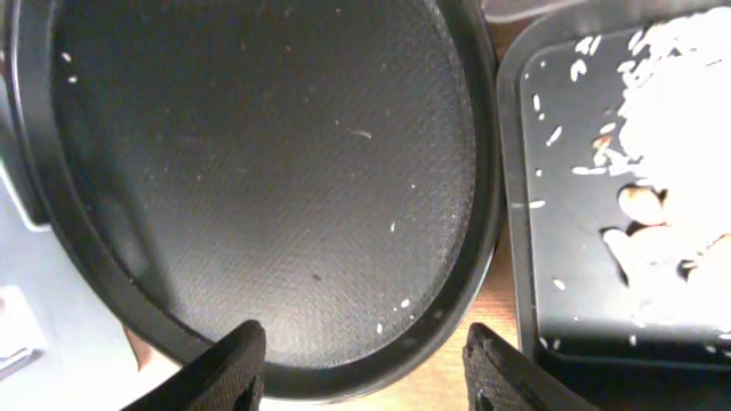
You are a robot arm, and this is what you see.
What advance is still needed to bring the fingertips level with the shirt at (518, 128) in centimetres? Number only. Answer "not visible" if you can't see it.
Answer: not visible
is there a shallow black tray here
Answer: yes
